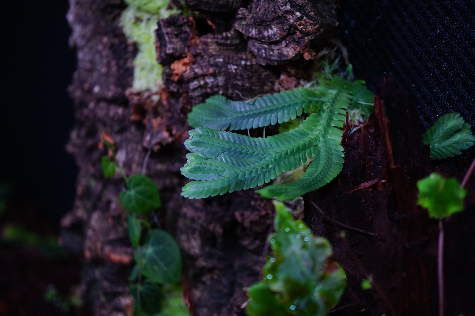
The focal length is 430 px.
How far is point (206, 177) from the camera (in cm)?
13.5
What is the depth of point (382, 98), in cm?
12.6
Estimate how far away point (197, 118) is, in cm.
16.4
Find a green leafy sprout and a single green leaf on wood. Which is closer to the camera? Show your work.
Green leafy sprout: pixel (276, 151), depth ≈ 13.9 cm
Single green leaf on wood: pixel (159, 258), depth ≈ 19.3 cm
Compare the depths: 13.9 < 19.3
Answer: green leafy sprout
